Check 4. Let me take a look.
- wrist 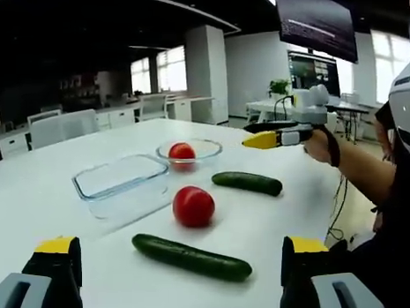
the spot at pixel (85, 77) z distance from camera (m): 3.24
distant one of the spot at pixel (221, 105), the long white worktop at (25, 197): spot at pixel (221, 105)
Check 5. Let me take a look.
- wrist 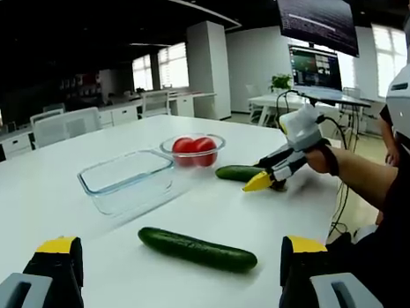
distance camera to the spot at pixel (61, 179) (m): 0.43
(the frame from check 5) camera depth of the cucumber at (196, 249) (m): 0.21
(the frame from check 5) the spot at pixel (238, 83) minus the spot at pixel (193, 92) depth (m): 0.71
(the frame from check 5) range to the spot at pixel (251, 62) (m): 4.33
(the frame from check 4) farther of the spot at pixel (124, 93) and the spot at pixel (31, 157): spot at pixel (124, 93)
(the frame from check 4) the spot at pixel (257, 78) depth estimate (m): 4.36
